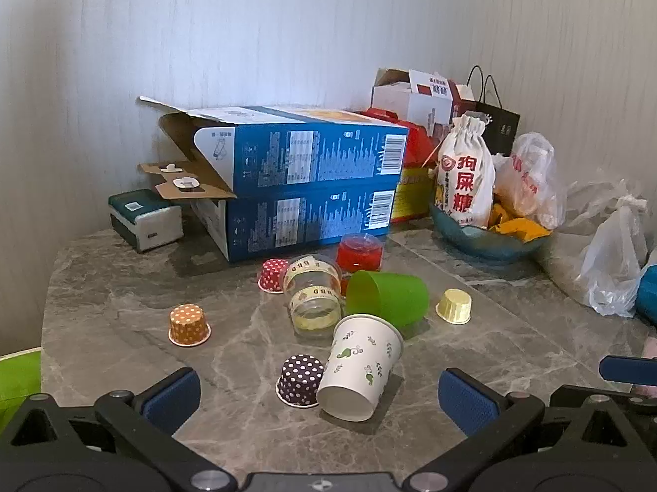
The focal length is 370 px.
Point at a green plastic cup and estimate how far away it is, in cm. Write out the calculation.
Pixel: (397, 298)
Edge pixels: (346, 293), (428, 304)
Size in the image = sqrt((428 - 346)^2 + (304 - 293)^2) = 83 px
Real size ≈ 10.2 cm
Distance from the camera = focal length * real size / size in the image = 370 * 10.2 / 83 = 45.5 cm
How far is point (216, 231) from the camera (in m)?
0.58
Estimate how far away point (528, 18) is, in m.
0.72
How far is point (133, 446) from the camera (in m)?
0.07
